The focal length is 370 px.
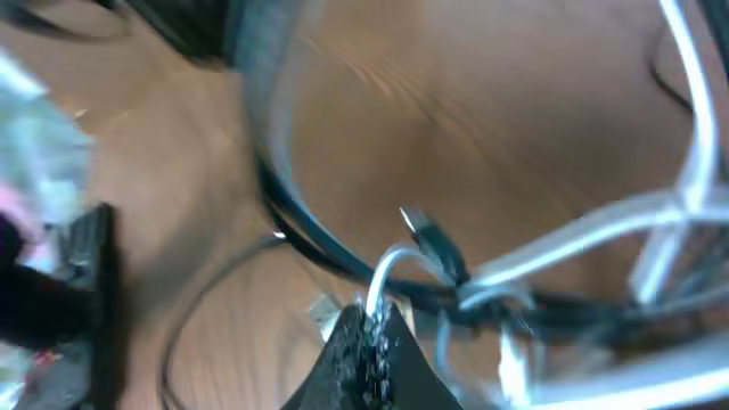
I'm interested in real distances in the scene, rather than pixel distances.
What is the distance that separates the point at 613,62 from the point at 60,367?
0.580 m

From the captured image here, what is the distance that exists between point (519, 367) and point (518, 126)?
8.59 inches

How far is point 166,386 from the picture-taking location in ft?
0.993

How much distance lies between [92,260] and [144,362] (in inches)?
6.10

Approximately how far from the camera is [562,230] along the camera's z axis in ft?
0.878

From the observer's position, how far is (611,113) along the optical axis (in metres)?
0.319

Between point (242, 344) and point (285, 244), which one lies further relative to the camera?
point (285, 244)

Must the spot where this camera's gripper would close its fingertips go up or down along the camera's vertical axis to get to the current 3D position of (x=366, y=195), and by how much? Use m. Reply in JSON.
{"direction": "up", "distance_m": 0.042}

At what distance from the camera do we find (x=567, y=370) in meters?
0.214

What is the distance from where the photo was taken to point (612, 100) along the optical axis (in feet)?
1.075

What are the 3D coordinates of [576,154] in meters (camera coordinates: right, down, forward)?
(0.179, -0.040, 0.304)

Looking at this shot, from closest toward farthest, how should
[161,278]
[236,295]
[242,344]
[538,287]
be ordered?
[538,287], [242,344], [236,295], [161,278]

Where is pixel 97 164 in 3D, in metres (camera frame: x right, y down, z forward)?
(-0.467, -0.068, 0.648)

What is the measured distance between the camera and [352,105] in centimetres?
47.2

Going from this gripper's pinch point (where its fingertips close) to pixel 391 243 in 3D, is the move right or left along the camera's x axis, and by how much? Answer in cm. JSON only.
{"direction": "right", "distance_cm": 2.6}

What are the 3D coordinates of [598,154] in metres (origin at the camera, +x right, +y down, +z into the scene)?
(0.192, -0.040, 0.297)

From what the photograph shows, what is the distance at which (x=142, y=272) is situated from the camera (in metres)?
0.408

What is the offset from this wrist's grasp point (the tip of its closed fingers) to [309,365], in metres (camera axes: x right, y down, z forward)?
(-0.038, 0.084, 0.177)

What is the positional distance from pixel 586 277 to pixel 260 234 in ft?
0.945

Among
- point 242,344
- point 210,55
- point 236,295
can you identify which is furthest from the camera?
point 236,295

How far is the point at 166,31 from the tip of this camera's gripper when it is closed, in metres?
0.114

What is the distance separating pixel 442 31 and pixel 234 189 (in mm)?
355

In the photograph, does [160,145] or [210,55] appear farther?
[160,145]

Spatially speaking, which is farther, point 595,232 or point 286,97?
point 286,97

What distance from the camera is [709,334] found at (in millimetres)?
201

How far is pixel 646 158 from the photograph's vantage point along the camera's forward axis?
27.9 centimetres

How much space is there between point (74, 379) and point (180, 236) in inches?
6.54
